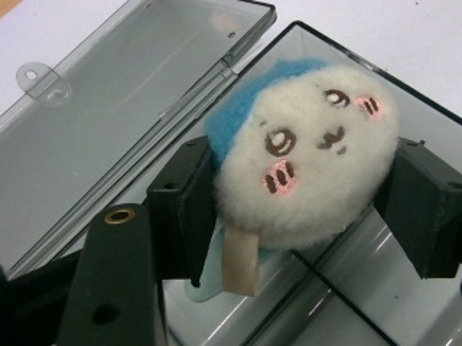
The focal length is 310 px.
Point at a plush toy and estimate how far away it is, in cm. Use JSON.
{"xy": [302, 130], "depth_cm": 7.7}
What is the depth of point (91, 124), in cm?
17.1
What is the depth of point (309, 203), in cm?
7.5
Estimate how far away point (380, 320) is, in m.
0.12
